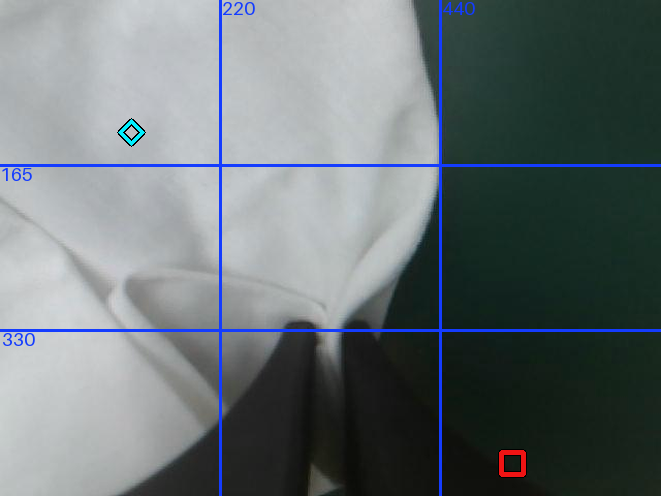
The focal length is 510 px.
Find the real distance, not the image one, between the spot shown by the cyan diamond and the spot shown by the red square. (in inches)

5.1

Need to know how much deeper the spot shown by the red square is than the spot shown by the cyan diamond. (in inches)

1.3

